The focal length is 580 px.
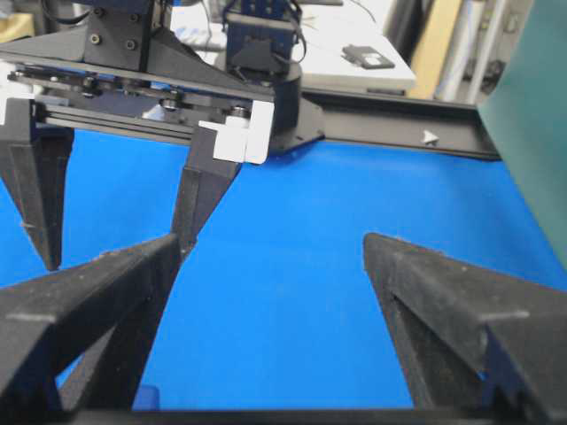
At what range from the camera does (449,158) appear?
0.800m

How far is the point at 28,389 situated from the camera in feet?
0.282

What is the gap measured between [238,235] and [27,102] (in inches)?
14.01

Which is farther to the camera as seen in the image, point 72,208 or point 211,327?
point 72,208

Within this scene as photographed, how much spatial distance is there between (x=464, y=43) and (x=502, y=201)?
1969 millimetres

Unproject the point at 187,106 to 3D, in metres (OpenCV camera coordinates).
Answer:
(-0.046, -0.056, 0.285)

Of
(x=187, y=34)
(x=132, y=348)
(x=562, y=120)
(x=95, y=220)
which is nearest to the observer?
(x=132, y=348)

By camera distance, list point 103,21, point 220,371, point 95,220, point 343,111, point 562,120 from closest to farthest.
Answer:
point 103,21, point 220,371, point 95,220, point 562,120, point 343,111

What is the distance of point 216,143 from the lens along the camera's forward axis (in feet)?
0.912

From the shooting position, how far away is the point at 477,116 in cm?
92.7

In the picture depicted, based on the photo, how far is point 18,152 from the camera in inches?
11.15

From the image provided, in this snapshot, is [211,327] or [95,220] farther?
[95,220]

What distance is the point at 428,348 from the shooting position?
12.6cm

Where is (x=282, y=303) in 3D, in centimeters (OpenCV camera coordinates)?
(0.2, 7.9, 54.4)

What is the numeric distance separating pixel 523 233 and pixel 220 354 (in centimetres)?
40.1

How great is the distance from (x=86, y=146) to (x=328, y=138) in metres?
0.319

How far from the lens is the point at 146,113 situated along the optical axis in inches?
11.29

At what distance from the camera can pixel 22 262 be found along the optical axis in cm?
54.0

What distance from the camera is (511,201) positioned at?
73.3 cm

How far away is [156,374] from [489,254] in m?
0.388

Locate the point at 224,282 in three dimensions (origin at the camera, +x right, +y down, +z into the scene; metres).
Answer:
(-0.053, 0.060, 0.557)

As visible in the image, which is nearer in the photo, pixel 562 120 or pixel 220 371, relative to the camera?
pixel 220 371

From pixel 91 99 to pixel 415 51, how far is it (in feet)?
7.920
